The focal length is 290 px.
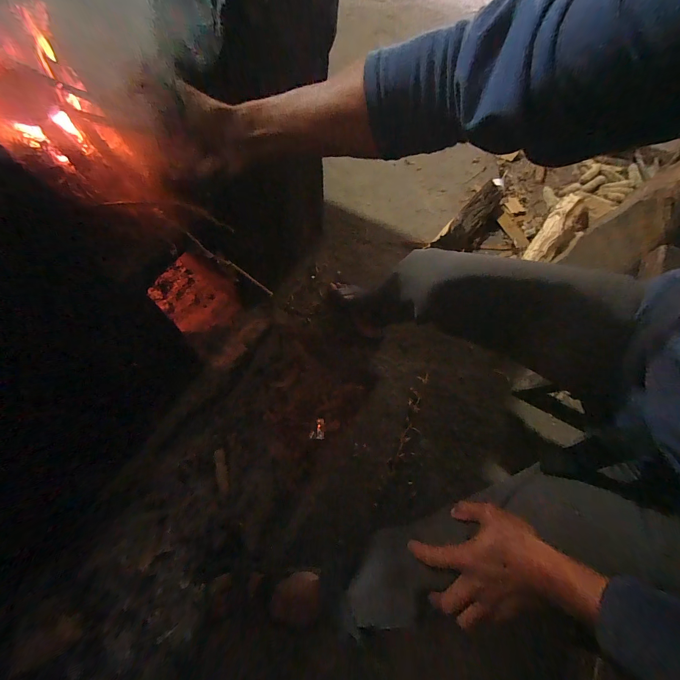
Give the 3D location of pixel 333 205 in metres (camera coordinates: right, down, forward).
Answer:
(-0.026, -0.530, 1.150)

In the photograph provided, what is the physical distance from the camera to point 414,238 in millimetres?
1130

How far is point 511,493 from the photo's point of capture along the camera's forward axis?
404mm

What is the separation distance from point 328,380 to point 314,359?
0.290ft

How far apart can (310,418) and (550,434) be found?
709 mm

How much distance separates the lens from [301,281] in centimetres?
100.7

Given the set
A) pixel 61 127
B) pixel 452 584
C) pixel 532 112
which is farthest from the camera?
pixel 61 127

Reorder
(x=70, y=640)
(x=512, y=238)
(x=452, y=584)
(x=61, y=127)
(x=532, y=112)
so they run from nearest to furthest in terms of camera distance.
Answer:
(x=532, y=112) → (x=452, y=584) → (x=61, y=127) → (x=70, y=640) → (x=512, y=238)

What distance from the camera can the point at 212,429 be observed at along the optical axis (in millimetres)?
908

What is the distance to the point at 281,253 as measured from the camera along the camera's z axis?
3.396ft

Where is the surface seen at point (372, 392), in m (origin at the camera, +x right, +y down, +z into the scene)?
(0.098, 0.158, 0.887)

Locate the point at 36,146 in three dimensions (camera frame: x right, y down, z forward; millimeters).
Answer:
(-556, -354, 536)

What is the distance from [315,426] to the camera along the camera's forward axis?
976 millimetres

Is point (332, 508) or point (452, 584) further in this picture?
point (332, 508)

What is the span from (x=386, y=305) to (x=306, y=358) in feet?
1.067

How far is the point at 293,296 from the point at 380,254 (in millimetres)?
366

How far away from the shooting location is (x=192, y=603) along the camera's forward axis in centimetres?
75.4

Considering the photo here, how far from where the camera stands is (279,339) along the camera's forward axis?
0.986 m

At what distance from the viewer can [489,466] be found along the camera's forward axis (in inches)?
30.99

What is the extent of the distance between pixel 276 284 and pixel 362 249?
35.6cm

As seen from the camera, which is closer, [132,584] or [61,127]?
[61,127]

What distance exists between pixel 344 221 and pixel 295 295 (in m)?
0.391
